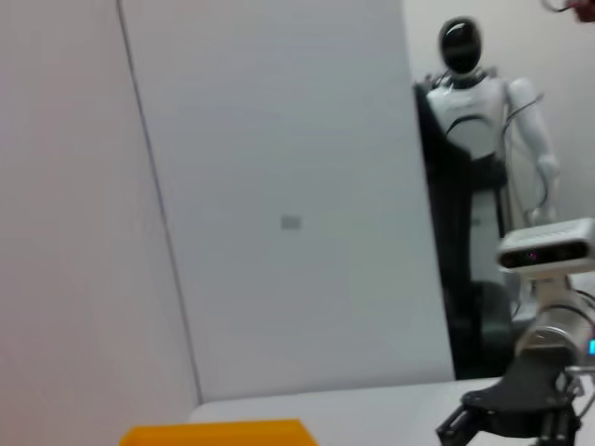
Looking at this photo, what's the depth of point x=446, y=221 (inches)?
60.4 inches
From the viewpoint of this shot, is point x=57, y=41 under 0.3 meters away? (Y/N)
N
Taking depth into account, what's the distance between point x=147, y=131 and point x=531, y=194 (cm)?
179.4 centimeters
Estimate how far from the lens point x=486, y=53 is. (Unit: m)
2.428 meters
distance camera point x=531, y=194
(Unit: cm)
222.3 centimeters
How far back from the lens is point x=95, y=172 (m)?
0.714 meters
